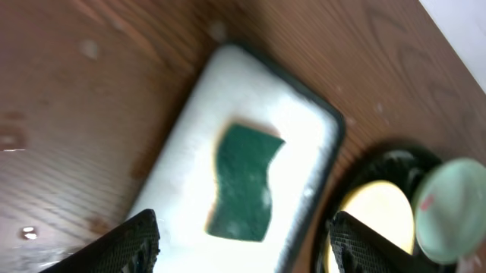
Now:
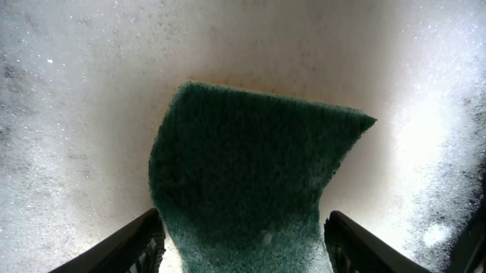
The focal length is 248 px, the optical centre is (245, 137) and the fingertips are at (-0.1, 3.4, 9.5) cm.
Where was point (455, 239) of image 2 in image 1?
[316, 195]
